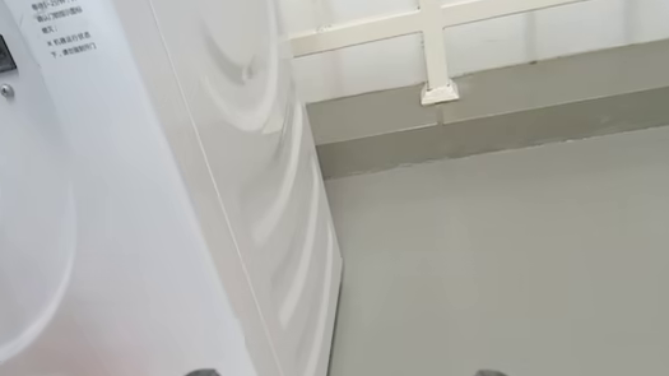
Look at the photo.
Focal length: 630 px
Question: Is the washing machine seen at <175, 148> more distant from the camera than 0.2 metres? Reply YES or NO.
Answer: YES

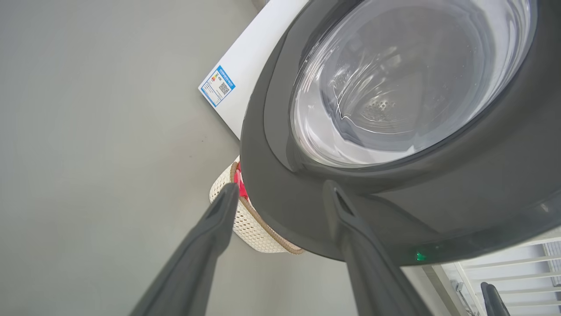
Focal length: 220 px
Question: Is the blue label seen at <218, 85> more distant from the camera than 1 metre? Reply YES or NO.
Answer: NO

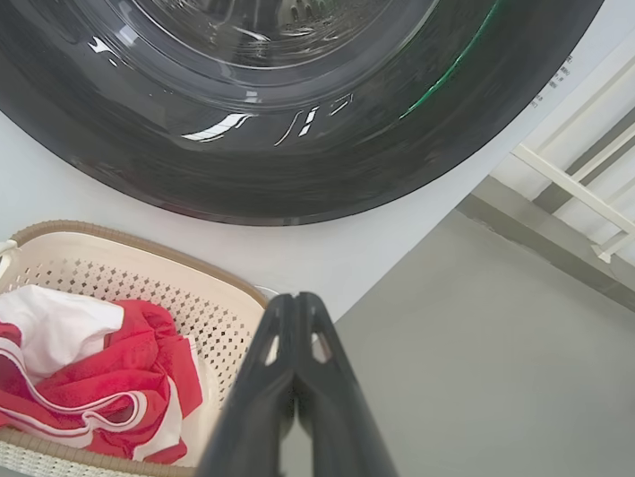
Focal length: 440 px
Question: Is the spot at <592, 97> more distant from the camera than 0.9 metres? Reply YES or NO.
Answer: YES

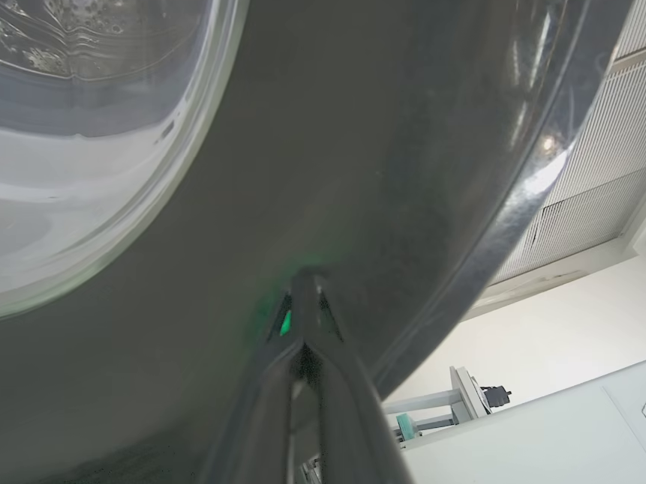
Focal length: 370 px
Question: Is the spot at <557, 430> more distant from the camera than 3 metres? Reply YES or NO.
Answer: NO

